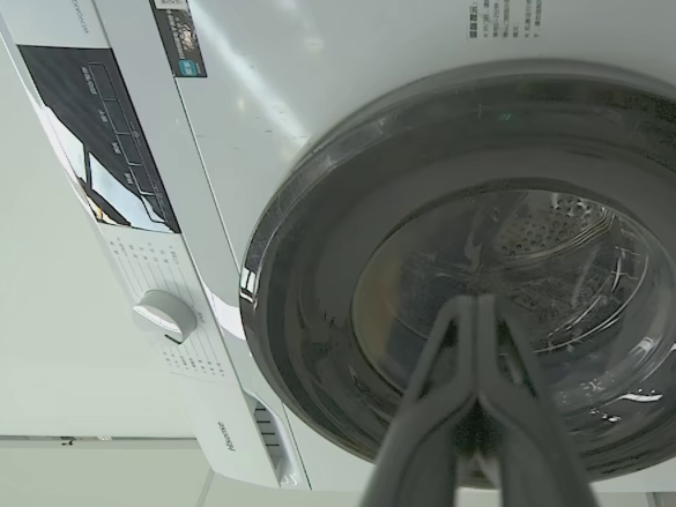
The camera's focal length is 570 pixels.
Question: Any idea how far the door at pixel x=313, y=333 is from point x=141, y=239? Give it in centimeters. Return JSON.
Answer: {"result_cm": 16.5}

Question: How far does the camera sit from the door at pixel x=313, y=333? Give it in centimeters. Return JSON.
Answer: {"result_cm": 52.0}

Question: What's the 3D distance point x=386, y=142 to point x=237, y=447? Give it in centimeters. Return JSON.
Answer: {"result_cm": 46.7}

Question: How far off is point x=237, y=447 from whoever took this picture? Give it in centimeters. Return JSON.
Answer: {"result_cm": 70.1}

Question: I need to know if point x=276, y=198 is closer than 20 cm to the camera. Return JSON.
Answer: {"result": false}

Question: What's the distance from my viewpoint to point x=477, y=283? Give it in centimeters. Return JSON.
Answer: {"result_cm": 51.9}

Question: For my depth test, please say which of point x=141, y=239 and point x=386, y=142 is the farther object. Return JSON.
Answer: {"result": "point x=141, y=239"}

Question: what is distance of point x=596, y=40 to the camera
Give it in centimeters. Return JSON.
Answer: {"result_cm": 35.1}

